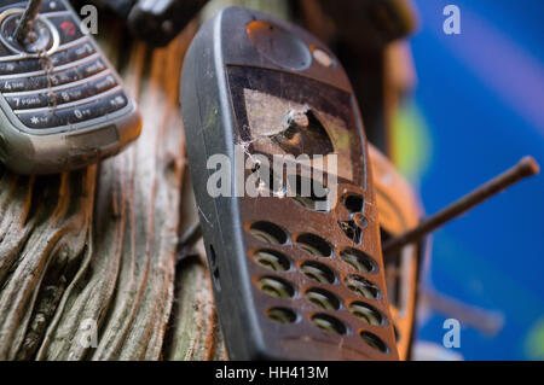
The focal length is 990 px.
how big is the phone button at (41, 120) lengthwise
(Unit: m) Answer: 0.014 m.
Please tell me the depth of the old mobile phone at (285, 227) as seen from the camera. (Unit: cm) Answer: 27.0 cm.
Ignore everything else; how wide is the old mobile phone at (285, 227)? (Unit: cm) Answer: 4.9 cm.
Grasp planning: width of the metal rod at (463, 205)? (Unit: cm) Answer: 0.4 cm.
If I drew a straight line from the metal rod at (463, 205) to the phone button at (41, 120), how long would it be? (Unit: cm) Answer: 13.4 cm.
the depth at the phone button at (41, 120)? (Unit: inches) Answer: 11.4 in.
